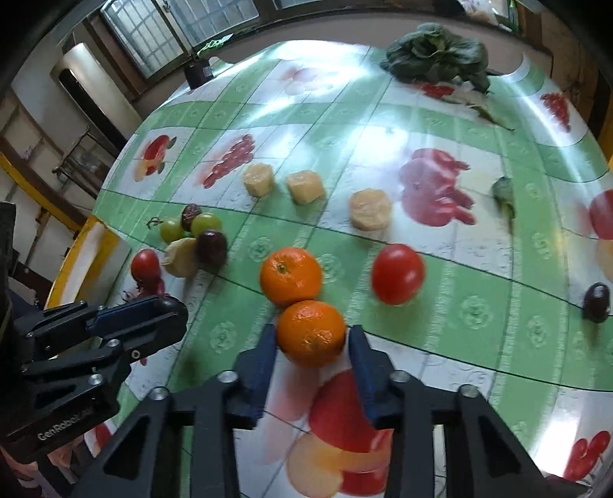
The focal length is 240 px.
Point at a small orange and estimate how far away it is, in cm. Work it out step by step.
Pixel: (311, 331)
Endpoints: (276, 333), (345, 333)
Apparent size = 345 - 276 = 69 px
Physical size: about 3.4 cm
Depth = focal length * physical size / apparent size = 240 * 3.4 / 69 = 11.8 cm
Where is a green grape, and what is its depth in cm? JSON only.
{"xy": [205, 222], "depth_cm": 17.7}
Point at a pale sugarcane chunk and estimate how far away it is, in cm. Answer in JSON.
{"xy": [369, 204], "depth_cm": 14.9}
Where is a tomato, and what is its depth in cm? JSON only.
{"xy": [399, 270], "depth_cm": 11.4}
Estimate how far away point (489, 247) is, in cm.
12.5
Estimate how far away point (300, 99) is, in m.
0.270
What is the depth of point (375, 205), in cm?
14.7
